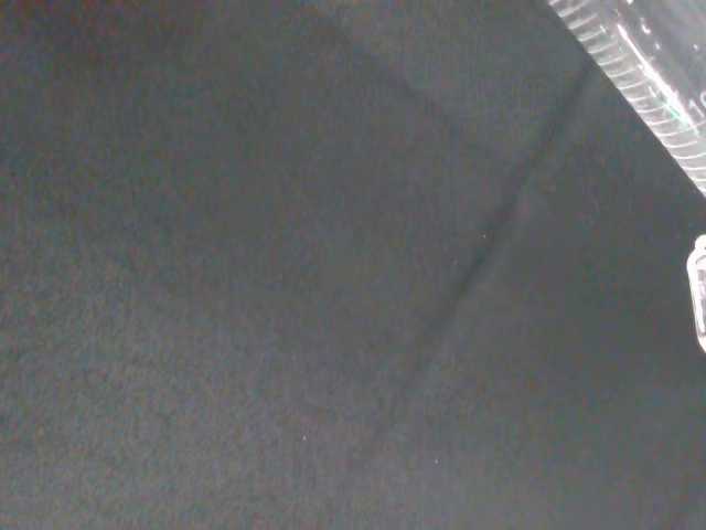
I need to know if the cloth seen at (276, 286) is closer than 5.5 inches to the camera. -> nope
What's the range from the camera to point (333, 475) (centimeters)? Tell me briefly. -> In camera coordinates, point (333, 475) has a depth of 32 centimeters.
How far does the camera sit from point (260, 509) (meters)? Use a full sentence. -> Seen from the camera, point (260, 509) lies at a depth of 0.31 meters.
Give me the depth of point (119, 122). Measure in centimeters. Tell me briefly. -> The depth of point (119, 122) is 25 centimeters.
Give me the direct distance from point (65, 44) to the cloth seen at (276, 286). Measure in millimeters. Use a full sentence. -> In the real scene, point (65, 44) and the cloth seen at (276, 286) are separated by 121 millimeters, point to point.
